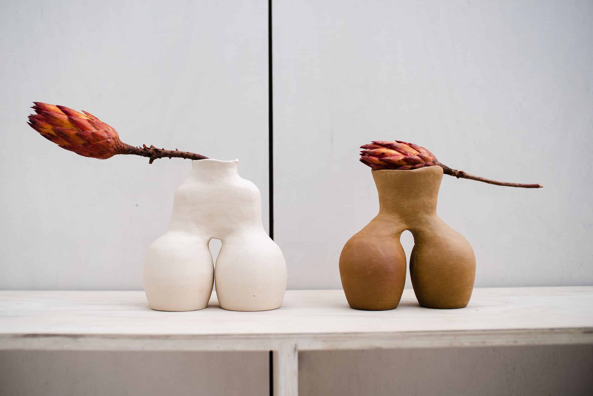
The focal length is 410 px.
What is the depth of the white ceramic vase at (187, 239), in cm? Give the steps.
Edges: (224, 160), (224, 309)
Real span ~ 21.7 cm
Span in the image = 309 - 160 = 149 px
Distance from the camera = focal length * real span / span in the image = 410 * 21.7 / 149 = 59.7 cm
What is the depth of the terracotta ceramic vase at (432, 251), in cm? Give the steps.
Edges: (425, 166), (425, 307)
Real span ~ 20.4 cm
Span in the image = 307 - 166 = 141 px
Distance from the camera = focal length * real span / span in the image = 410 * 20.4 / 141 = 59.3 cm
